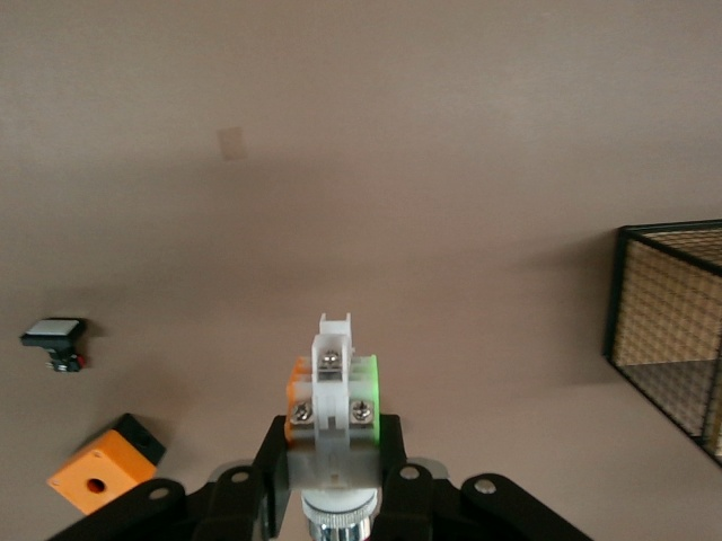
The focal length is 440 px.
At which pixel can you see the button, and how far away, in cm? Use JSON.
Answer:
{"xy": [332, 389], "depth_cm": 13.6}

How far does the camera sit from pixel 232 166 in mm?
426

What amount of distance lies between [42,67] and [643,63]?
55.0 cm

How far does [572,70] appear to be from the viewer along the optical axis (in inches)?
15.80

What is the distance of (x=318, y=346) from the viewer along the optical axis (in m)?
0.14

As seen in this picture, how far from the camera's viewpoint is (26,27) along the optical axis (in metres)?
0.38

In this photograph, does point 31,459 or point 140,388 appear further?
point 31,459

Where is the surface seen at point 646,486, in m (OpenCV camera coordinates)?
(0.371, 0.278, 0.569)

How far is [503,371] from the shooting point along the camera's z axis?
1.666 feet

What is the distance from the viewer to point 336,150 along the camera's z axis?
0.42 metres

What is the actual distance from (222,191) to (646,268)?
427mm

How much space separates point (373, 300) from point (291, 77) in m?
0.24

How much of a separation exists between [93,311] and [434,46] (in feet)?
1.46

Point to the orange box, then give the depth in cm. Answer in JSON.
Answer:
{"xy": [100, 482], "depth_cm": 48.2}

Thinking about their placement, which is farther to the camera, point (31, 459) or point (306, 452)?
point (31, 459)

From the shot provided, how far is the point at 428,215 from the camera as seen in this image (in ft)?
1.46

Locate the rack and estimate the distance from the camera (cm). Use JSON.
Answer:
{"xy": [677, 328], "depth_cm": 43.4}

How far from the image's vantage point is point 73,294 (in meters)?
0.47

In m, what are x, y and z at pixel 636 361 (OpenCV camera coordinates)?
(0.297, 0.094, 0.473)

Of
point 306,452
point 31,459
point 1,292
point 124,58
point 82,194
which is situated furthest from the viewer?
point 31,459
